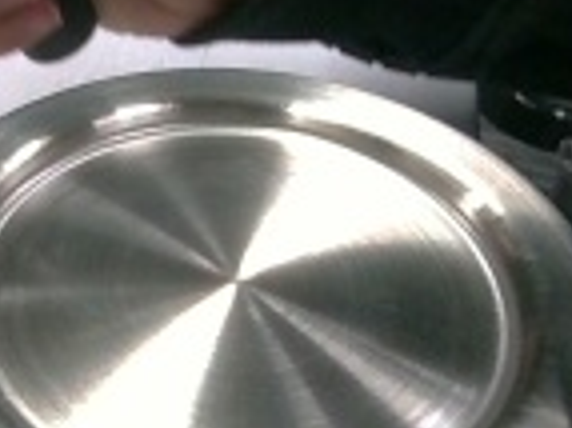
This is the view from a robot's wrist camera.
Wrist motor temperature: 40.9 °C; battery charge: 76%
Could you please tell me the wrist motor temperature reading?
The wrist motor temperature is 40.9 °C.
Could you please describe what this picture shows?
A round, shiny metal object resembling a tray, plate or lid fills most of the view, with part of a hand and some dark items behind it on a pale surface.
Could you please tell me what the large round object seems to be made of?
It seems to be made of brushed metal, possibly stainless steel.
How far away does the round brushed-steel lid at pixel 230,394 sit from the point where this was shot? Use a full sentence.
The range from the camera to the round brushed-steel lid at pixel 230,394 is 3.2 in.
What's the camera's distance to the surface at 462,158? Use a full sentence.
The distance from the camera to the surface at 462,158 is 4.2 in.
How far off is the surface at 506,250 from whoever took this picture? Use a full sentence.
Seen from the camera, the surface at 506,250 lies at a depth of 3.9 in.
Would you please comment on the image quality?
Slightly blurry, with bright glare.
